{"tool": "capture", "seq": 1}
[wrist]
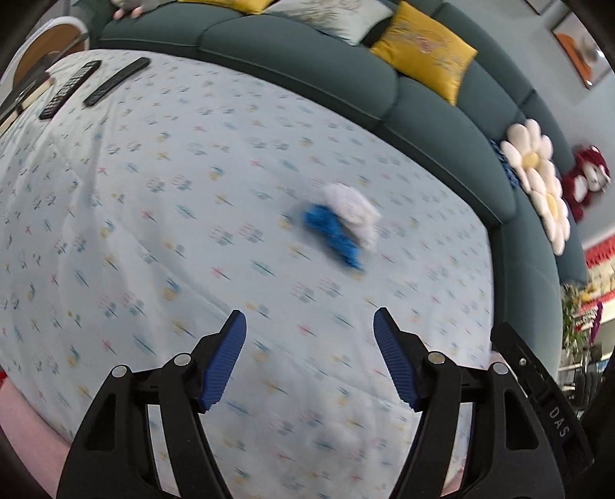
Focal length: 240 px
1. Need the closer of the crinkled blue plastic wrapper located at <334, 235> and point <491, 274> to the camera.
crinkled blue plastic wrapper located at <334, 235>
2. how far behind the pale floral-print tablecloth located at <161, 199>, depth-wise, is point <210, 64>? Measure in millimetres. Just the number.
99
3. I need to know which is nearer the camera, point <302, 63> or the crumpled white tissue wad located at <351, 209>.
crumpled white tissue wad located at <351, 209>
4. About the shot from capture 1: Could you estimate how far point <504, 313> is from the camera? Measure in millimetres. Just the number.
596
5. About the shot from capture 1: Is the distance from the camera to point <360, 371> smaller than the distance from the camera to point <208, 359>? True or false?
False
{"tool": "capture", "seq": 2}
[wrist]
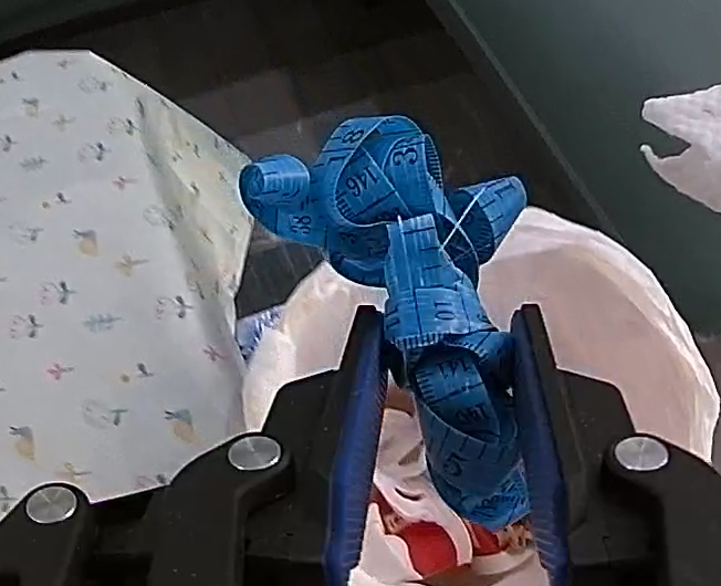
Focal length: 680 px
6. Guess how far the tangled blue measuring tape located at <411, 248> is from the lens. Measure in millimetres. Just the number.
122
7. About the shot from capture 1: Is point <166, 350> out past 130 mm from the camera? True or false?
True
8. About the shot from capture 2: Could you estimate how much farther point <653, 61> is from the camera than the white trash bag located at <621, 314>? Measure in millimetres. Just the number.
166
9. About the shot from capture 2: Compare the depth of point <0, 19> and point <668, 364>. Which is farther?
point <0, 19>
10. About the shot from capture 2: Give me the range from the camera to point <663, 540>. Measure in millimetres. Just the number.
68
